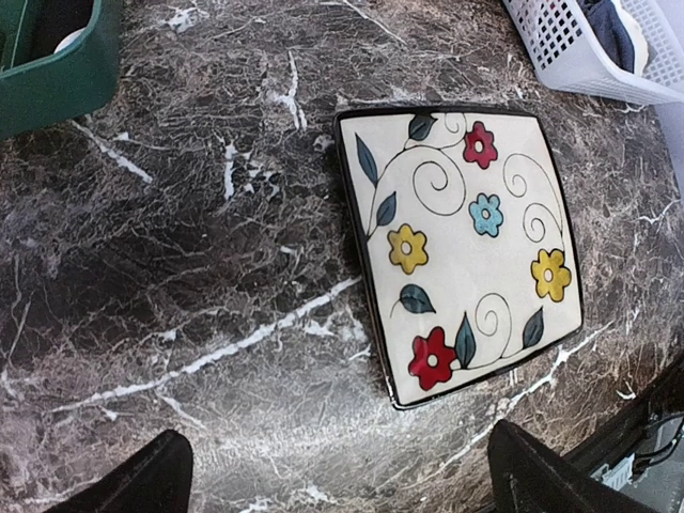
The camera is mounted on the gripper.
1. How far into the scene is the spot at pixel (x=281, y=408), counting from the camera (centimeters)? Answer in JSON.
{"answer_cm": 22.8}
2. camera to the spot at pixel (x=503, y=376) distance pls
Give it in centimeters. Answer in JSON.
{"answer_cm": 27.6}
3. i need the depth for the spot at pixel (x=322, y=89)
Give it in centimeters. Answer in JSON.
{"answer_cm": 25.9}
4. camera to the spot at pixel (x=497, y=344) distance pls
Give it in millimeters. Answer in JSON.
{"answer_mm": 258}
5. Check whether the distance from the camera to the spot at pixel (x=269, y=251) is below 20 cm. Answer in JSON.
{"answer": false}
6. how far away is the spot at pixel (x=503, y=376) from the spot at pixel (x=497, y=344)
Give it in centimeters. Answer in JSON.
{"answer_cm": 4.1}
